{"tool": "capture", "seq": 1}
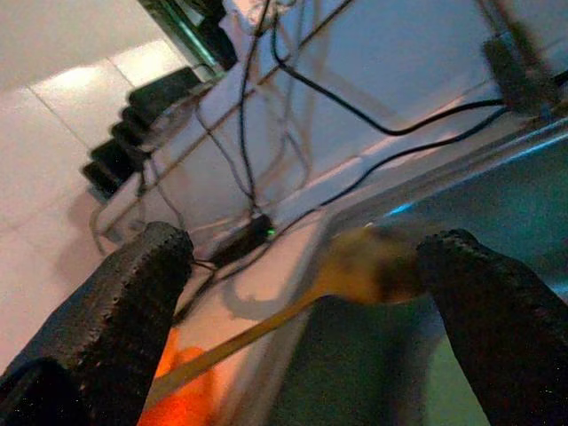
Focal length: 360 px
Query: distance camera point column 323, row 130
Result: 46.4 centimetres.
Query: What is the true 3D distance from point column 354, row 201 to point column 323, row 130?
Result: 10.2 centimetres.
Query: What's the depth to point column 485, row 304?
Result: 7.5 centimetres.
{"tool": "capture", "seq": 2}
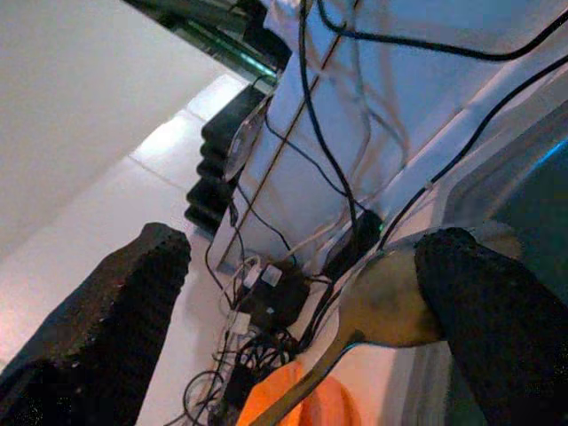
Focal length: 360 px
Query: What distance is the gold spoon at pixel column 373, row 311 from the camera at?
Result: 11.3 centimetres.
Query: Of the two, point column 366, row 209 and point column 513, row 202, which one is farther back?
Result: Point column 366, row 209.
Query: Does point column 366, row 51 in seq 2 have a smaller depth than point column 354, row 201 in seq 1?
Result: Yes.
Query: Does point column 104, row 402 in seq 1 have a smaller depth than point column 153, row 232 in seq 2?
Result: Yes.
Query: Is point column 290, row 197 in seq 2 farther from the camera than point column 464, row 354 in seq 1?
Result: Yes.
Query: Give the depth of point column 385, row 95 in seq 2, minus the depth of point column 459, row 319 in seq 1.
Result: 30.5 centimetres.
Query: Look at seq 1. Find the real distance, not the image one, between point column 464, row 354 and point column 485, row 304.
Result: 1.5 centimetres.
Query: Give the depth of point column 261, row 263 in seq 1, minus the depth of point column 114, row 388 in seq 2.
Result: 46.4 centimetres.
